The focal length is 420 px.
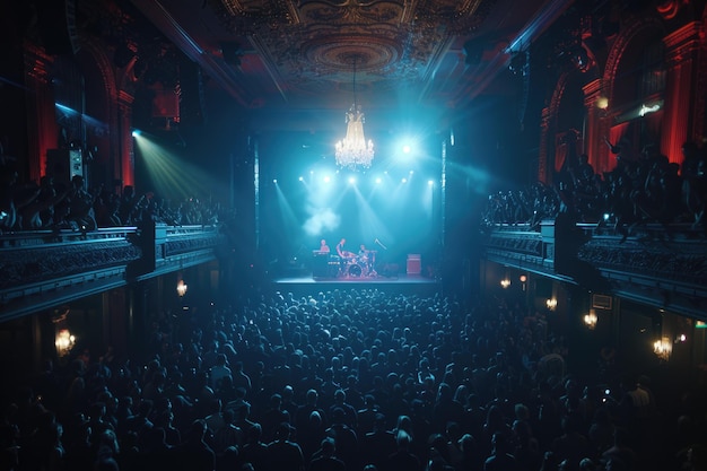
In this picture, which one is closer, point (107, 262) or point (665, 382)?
point (107, 262)

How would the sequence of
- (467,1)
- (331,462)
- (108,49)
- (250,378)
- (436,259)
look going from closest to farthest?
(331,462)
(250,378)
(467,1)
(108,49)
(436,259)

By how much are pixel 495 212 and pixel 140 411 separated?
1165cm

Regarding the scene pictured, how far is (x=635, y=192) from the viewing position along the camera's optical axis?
22.2 feet

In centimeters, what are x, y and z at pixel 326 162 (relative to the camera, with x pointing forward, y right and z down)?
(2417, -152, -420)

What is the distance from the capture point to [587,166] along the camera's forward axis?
9.31m

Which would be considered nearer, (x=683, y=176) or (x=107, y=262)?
(x=683, y=176)

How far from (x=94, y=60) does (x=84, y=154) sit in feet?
10.8

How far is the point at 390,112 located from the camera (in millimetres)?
18594

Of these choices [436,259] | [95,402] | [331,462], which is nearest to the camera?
[331,462]

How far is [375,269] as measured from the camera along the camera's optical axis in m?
22.9

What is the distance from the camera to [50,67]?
34.2 feet

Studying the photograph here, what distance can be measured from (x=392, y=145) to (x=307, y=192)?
6974 millimetres

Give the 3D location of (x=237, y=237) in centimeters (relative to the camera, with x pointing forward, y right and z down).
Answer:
(1784, -489, 10)

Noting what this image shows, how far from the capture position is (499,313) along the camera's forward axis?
1270 centimetres

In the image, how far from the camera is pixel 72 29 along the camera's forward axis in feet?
16.7

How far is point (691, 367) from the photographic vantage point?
10148 mm

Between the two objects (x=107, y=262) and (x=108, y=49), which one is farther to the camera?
(x=108, y=49)

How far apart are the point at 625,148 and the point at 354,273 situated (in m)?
13.3

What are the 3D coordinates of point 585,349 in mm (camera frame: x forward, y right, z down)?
(8594, 4725, 2322)

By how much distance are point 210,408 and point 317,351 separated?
2.83 metres

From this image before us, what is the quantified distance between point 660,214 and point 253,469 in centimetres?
661

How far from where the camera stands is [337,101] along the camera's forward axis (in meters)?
17.6
